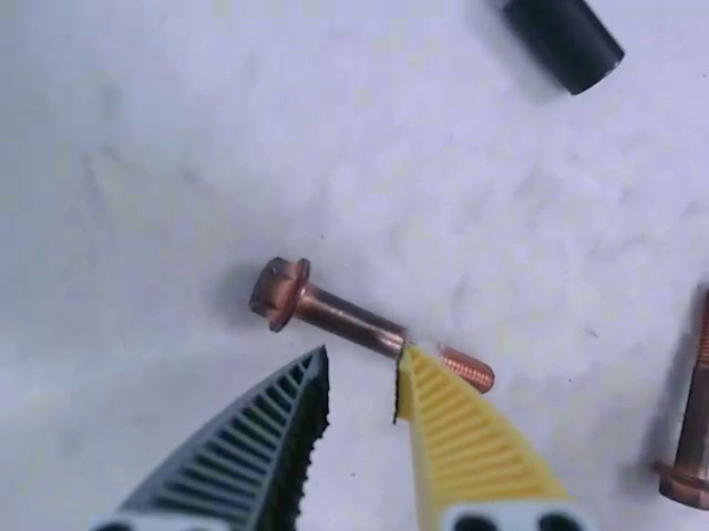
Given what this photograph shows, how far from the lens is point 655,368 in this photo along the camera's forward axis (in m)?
0.17

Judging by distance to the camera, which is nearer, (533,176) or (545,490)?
(545,490)

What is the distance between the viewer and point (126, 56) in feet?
0.41

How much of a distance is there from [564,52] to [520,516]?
119 mm

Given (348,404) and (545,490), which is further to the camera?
(348,404)

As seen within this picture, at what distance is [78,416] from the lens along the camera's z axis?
125mm

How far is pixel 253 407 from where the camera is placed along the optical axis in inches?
3.88

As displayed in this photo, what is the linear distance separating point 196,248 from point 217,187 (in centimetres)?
1.7

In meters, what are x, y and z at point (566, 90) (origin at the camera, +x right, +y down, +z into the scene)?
(0.064, -0.054, 0.152)

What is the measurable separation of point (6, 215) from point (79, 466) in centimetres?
6.4

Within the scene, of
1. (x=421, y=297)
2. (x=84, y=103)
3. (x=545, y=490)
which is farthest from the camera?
(x=421, y=297)

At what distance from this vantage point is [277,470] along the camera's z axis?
87mm

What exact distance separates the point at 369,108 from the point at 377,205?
27 mm

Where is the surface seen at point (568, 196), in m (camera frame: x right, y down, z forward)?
(0.066, -0.022, 0.155)

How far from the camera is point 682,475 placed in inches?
6.24

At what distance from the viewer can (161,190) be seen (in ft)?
0.42

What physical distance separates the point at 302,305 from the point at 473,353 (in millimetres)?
56

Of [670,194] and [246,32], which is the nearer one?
[246,32]

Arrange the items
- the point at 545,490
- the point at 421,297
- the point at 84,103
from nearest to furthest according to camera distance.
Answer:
the point at 545,490 → the point at 84,103 → the point at 421,297

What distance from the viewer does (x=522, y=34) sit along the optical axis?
0.485 ft

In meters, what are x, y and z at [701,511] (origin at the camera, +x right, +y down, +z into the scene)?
(0.121, 0.085, 0.173)

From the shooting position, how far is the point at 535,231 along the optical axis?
6.02 inches
